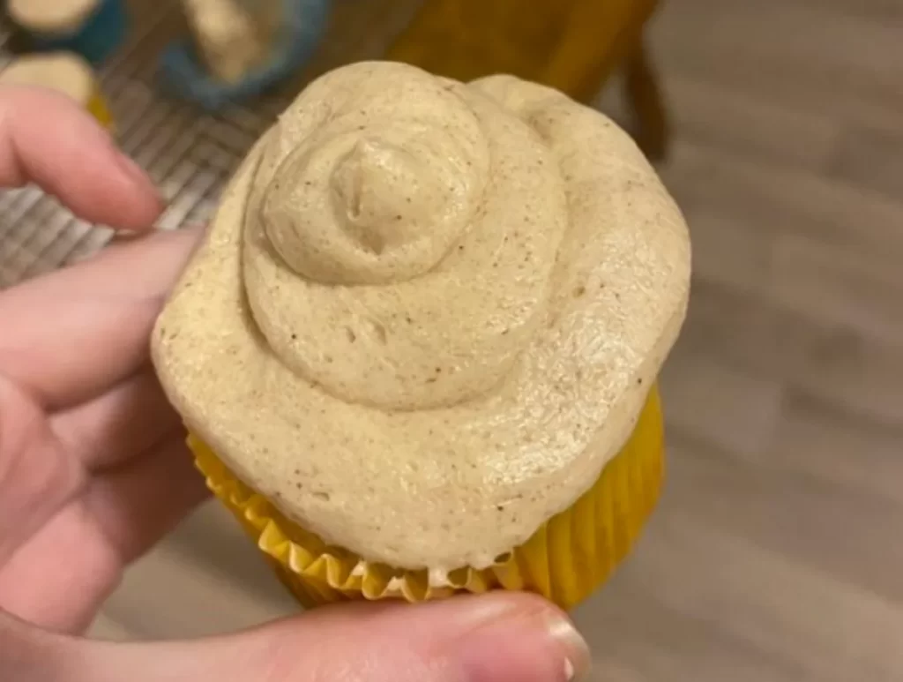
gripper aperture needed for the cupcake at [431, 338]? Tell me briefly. About 6.8 centimeters, judging by the image.
